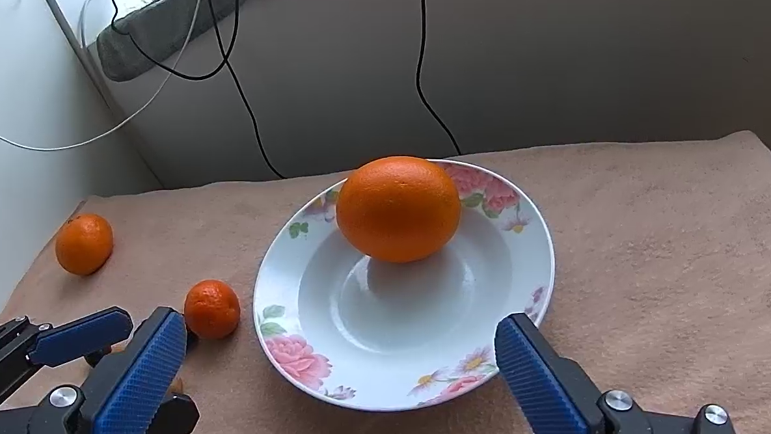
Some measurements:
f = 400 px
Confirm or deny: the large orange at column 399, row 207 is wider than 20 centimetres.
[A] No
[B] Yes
[A]
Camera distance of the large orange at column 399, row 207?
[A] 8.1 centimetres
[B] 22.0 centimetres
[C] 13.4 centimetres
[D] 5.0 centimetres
[B]
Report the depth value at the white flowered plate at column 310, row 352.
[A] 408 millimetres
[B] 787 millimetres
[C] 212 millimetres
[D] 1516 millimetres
[C]
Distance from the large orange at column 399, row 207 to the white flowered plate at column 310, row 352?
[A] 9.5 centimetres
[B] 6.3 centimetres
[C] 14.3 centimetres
[A]
